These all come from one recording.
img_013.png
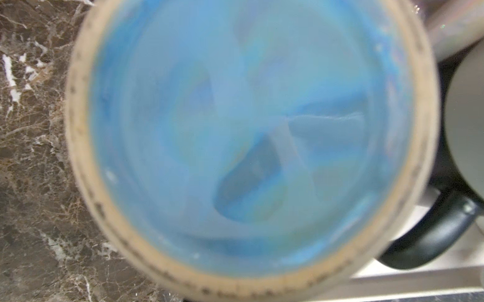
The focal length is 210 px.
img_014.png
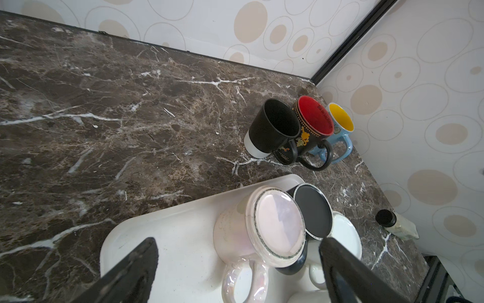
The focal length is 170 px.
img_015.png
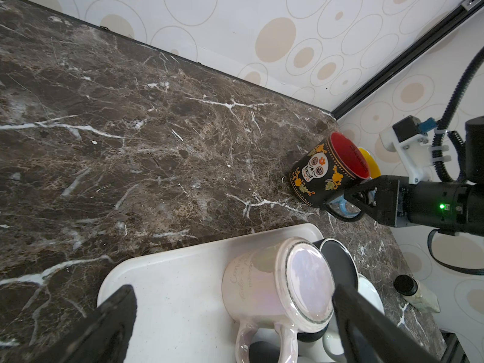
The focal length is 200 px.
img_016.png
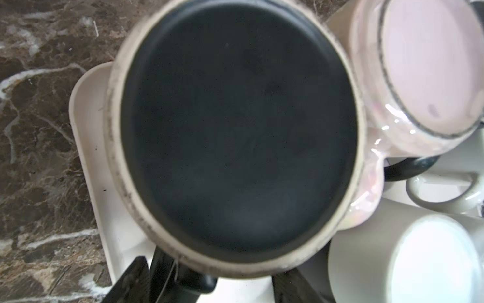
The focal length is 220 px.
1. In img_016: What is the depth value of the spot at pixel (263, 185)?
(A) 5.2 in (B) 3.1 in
B
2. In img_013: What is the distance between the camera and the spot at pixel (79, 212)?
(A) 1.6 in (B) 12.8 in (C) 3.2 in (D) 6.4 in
D
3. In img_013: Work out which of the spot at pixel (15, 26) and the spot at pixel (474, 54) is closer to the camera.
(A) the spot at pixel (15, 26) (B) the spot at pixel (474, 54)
B
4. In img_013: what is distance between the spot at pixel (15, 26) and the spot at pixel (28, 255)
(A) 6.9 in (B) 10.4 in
A
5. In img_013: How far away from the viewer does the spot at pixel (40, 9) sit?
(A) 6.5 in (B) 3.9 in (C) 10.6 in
A
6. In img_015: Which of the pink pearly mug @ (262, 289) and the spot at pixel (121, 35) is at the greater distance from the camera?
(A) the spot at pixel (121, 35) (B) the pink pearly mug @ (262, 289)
A
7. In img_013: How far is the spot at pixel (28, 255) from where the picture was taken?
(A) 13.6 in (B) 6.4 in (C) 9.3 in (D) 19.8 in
B
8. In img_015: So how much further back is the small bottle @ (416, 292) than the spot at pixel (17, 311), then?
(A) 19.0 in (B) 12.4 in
B
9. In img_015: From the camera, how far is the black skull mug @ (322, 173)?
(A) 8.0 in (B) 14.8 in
B
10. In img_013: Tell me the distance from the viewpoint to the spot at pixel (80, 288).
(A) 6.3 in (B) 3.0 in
A
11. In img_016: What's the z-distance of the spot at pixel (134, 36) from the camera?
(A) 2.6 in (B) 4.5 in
A
